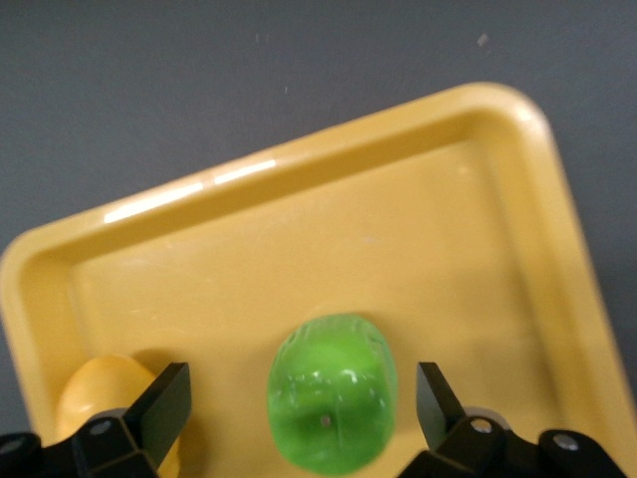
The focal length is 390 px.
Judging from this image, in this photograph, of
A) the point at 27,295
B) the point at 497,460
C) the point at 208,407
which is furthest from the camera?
the point at 208,407

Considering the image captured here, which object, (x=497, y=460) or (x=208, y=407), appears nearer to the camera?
(x=497, y=460)

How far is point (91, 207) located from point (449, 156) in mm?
231

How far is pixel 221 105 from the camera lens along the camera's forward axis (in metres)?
0.24

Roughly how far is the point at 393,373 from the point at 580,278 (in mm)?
109

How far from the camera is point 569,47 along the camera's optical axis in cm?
22.3

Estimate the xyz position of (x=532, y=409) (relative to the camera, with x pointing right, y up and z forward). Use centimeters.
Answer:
(12.6, -10.1, 22.7)

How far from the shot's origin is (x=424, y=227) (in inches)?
9.11

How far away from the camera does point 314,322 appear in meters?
0.21

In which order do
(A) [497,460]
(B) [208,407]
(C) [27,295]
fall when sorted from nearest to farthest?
(A) [497,460] → (C) [27,295] → (B) [208,407]

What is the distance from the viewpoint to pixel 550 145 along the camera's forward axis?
0.20 metres

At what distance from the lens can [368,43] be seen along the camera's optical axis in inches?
9.20

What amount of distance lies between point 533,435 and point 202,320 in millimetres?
213

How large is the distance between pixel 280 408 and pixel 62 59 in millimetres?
261

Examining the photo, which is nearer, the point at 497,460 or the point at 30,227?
the point at 497,460

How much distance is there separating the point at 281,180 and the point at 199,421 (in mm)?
163

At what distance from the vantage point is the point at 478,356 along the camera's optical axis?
9.04 inches

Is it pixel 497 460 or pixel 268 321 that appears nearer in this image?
pixel 497 460

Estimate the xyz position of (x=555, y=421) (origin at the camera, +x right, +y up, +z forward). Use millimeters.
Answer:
(139, -107, 225)

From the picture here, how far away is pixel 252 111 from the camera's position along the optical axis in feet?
0.79

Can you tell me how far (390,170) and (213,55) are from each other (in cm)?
13.4

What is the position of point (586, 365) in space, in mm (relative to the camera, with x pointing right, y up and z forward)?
(140, -66, 201)

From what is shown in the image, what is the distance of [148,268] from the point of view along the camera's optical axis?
249 millimetres
